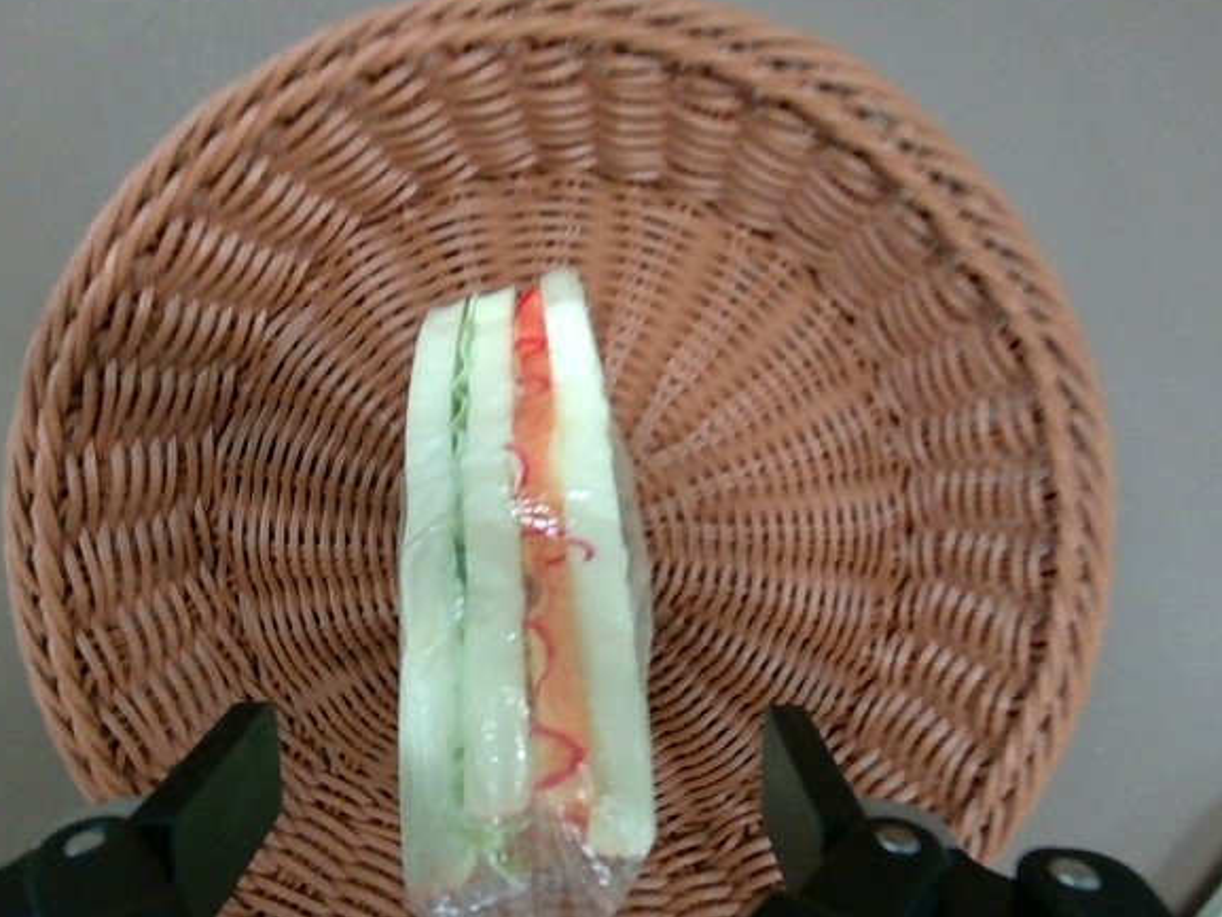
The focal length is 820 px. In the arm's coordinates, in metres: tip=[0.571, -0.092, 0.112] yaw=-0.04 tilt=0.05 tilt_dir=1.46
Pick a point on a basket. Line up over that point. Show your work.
Basket: pixel (848, 367)
Where the gripper would land: (527, 716)
Gap right in the image ≈ 0.093 m
Gap up in the image ≈ 0.067 m
Image right, in the arm's axes = (cos(yaw), sin(yaw)) = (cos(-0.04), sin(-0.04)) = (0.999, -0.040)
Image up, in the arm's axes = (-sin(yaw), cos(yaw)) = (0.040, 0.999)
Move = gap right × image right + gap up × image up = 0.093 × (0.999, -0.040) + 0.067 × (0.040, 0.999) = (0.096, 0.063) m
New position = tip + move = (0.571, -0.092) + (0.096, 0.063) = (0.667, -0.029) m
Distance to move = √(0.096² + 0.063²) = 0.115 m
Lined up before the move (within 0.02 m)? 0.115 ≥ 0.02, so no
